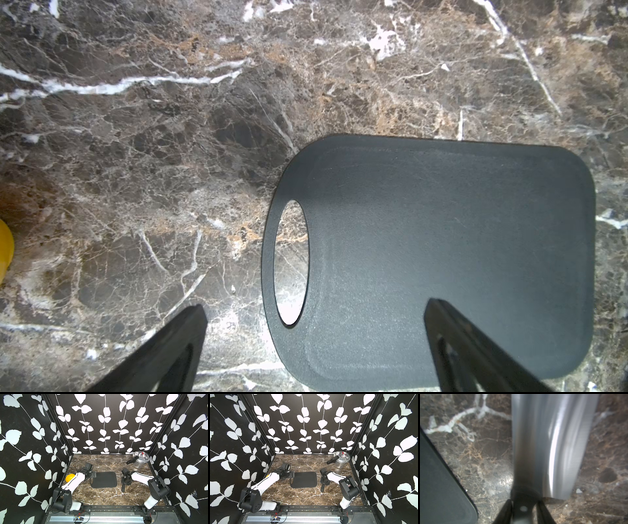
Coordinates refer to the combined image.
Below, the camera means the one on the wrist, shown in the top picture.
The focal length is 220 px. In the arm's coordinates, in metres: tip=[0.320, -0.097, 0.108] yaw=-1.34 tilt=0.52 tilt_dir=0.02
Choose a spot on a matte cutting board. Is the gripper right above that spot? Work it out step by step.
Matte cutting board: pixel (442, 253)
Spot straight below the gripper: (295, 256)
Error right in the image ~ 0.135 m
Error up in the image ~ -0.001 m
Image right, in the arm's axes = (cos(yaw), sin(yaw)) = (cos(-1.34), sin(-1.34)) = (0.229, -0.973)
Image up, in the arm's axes = (-sin(yaw), cos(yaw)) = (0.973, 0.229)
Move = error right * image right + error up * image up = 0.135 * (0.229, -0.973) + (-0.001) * (0.973, 0.229) = (0.030, -0.132) m
Goal = tip + move = (0.320, -0.097) + (0.030, -0.132) = (0.350, -0.229) m
Length of the move = sqrt(0.030**2 + (-0.132)**2) = 0.135 m
Lined up (within 0.02 m)? 0.135 >= 0.02, so no
